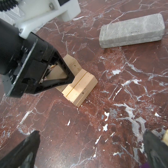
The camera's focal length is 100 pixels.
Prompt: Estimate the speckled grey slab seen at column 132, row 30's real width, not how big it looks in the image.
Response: about 2.8 inches

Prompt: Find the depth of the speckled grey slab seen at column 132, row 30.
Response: about 10.6 inches

